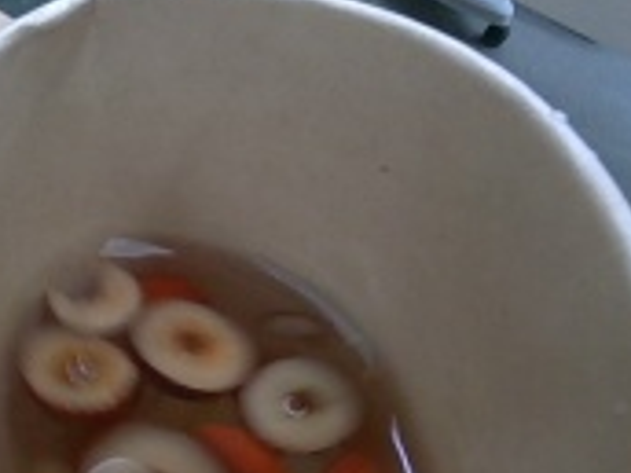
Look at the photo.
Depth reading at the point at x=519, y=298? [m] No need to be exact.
0.10 meters

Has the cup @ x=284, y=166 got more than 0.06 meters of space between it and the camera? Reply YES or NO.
YES

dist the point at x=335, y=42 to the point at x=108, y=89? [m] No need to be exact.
0.03 meters

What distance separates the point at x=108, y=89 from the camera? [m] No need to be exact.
0.10 meters

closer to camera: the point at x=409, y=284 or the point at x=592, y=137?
the point at x=409, y=284

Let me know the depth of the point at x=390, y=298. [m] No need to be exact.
0.12 meters

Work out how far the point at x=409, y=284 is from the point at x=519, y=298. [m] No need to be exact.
0.02 meters

